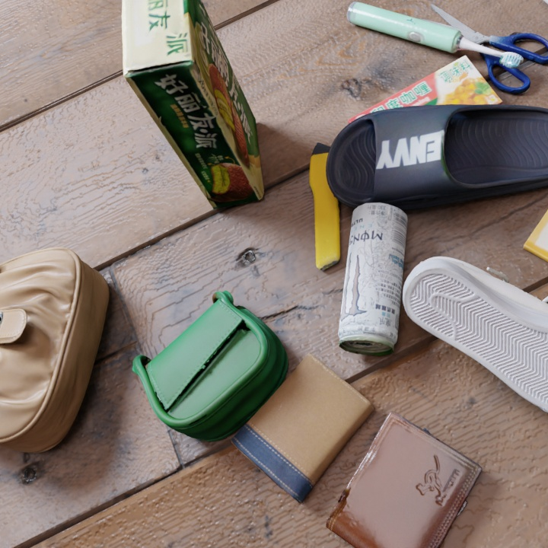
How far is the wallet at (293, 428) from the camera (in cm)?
66.7
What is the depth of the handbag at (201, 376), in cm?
68.7
